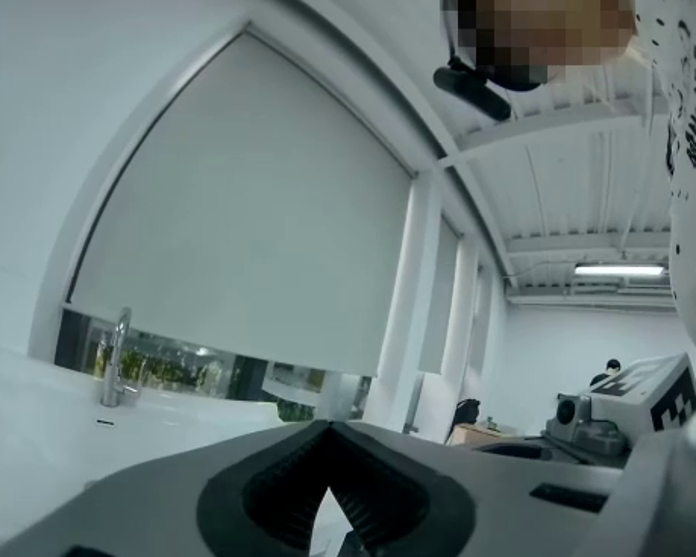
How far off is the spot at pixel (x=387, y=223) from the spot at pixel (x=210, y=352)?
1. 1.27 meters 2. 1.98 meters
1

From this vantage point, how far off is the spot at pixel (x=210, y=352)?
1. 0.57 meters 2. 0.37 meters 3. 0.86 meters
3

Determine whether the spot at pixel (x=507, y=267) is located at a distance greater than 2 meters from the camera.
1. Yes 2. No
1

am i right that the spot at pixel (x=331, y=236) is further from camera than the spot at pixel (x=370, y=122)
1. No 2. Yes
1

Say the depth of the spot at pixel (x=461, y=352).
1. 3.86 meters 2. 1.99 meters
2

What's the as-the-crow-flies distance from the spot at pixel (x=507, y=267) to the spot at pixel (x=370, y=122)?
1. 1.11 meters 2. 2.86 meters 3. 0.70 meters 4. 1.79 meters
2

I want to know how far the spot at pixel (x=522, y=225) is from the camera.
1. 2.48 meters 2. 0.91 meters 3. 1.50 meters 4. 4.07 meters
1

